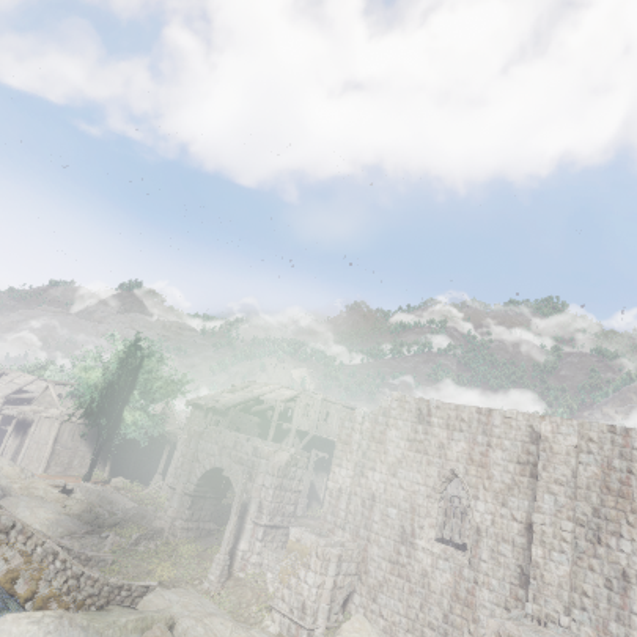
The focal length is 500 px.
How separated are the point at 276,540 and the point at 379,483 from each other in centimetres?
736

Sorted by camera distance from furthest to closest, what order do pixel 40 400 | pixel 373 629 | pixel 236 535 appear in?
pixel 40 400 → pixel 236 535 → pixel 373 629

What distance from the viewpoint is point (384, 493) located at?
2392cm

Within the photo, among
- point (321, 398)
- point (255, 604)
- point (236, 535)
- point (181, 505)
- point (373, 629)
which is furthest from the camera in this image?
point (321, 398)

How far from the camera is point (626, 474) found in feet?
60.2

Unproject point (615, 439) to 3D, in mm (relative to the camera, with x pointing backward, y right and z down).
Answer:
(-18846, 10693, 4301)

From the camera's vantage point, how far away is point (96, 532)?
3049 cm

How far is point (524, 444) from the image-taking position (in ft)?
68.1

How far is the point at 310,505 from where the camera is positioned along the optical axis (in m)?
43.3

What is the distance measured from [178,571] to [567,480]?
18482 millimetres

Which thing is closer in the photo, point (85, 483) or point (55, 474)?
point (85, 483)

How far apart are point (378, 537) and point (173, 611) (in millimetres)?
9048

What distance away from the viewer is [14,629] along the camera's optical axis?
18.2 meters

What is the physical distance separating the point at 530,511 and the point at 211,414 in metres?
27.6

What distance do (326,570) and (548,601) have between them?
8.36 meters

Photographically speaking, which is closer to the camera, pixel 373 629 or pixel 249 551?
pixel 373 629

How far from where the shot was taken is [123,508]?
34.8 meters

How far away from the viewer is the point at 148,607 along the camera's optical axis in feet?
72.7

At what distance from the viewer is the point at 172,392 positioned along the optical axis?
46.3m

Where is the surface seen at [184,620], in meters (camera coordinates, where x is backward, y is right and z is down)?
(-21.50, -5.35, 11.96)

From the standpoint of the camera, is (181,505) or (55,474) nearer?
(181,505)

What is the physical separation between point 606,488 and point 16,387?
60.2m

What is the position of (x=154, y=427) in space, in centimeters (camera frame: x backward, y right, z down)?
(-4559, -1446, 946)
